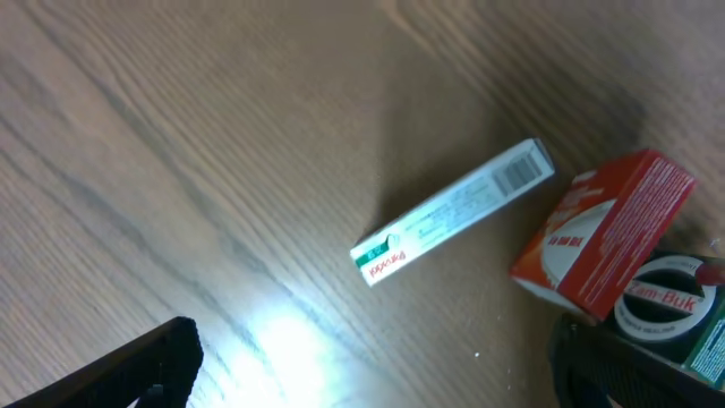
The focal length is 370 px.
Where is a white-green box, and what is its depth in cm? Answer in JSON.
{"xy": [454, 212], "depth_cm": 20.2}
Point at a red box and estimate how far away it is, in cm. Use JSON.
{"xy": [604, 231], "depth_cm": 17.8}
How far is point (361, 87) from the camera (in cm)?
26.2
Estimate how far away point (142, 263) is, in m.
0.259
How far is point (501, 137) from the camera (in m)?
0.256
